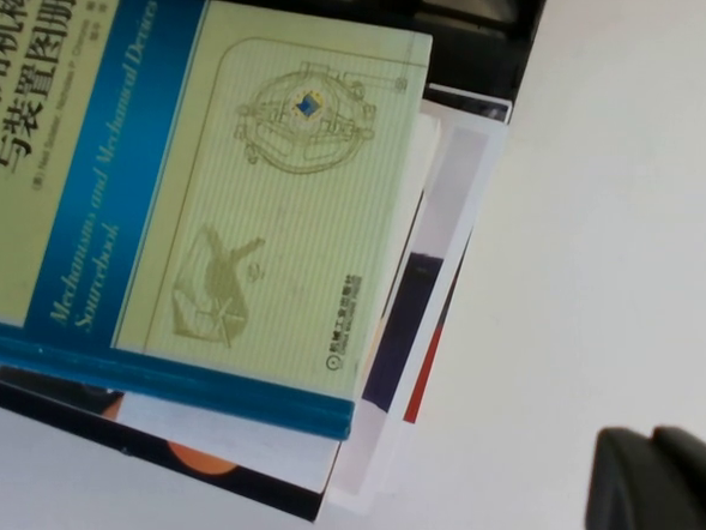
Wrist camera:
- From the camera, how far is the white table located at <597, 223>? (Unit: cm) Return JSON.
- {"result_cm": 42.5}
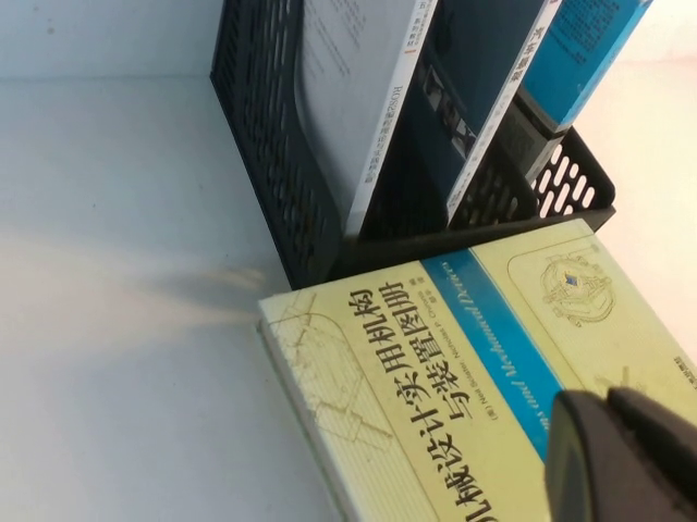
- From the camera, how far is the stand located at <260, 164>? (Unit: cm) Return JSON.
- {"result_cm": 53.0}
